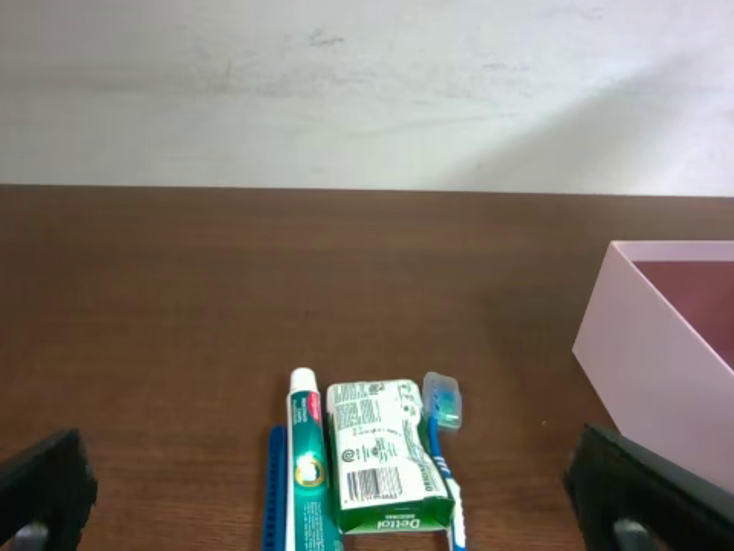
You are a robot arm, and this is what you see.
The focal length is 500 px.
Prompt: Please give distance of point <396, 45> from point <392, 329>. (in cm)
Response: 32.4cm

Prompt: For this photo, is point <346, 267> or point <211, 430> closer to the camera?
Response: point <211, 430>

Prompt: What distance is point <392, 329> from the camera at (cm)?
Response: 39.4cm

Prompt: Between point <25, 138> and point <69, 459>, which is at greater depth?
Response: point <25, 138>

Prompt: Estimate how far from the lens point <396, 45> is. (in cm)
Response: 53.6cm

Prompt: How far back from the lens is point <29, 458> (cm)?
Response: 7.5cm

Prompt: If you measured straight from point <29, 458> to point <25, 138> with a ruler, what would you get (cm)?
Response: 65.2cm

